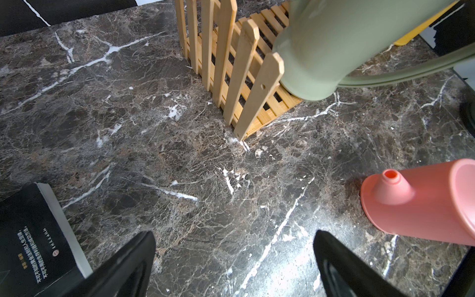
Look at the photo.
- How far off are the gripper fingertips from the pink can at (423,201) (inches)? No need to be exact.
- The fingertips are 10 in from the pink can at (423,201).
